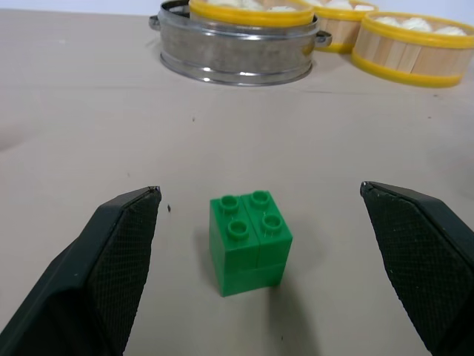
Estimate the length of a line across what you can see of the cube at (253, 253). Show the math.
Real span: about 4.4 cm
Edge pixels: (240, 196), (261, 287)
Span in pixels = sqrt((261 - 240)^2 + (287 - 196)^2) = 93 px
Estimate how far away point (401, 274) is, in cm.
8.0
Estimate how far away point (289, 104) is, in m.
0.31
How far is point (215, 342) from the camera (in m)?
0.12
